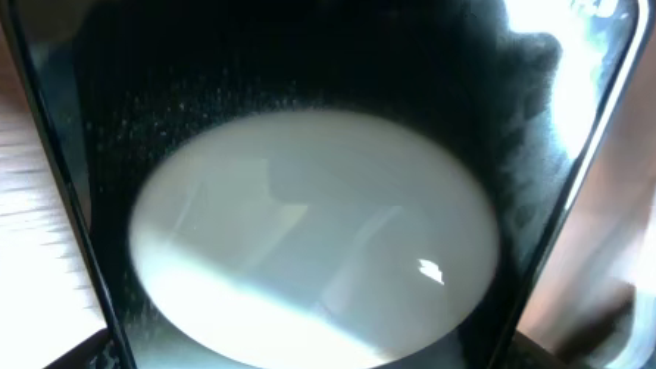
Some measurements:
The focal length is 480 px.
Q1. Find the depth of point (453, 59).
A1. 0.061m.

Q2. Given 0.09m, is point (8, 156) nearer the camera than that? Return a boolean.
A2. False

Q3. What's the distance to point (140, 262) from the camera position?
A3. 0.076m.

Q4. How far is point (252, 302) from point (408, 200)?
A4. 0.032m.

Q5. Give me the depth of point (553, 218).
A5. 0.074m.

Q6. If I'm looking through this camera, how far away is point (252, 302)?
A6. 0.080m.

